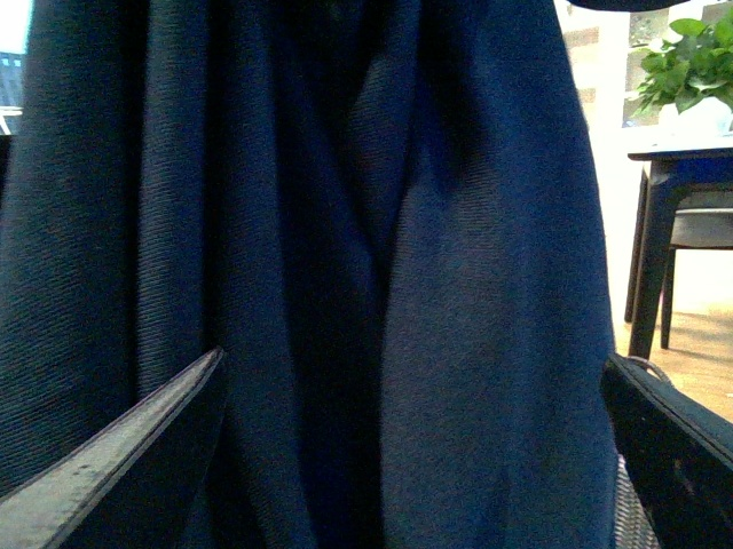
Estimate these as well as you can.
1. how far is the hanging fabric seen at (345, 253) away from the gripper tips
Roughly 4.0 cm
